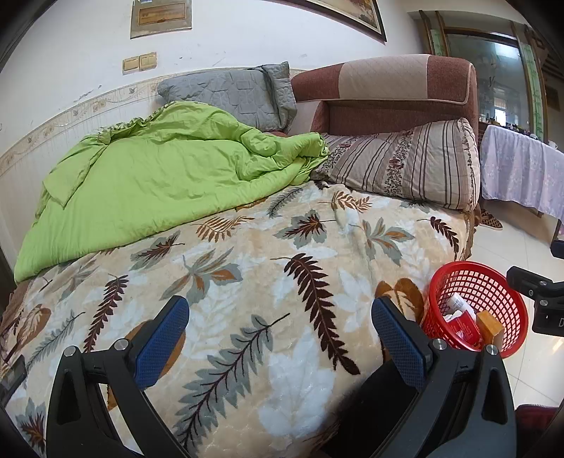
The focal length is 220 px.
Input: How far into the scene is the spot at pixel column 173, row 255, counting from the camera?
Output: 16.8in
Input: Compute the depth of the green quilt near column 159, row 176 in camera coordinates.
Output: 23.8in
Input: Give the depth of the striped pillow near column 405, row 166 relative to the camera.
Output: 21.8in
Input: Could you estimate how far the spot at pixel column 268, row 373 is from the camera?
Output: 7.9in
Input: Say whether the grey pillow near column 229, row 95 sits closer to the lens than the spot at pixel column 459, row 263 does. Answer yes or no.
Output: no
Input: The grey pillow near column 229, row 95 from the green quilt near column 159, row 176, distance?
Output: 19.8in
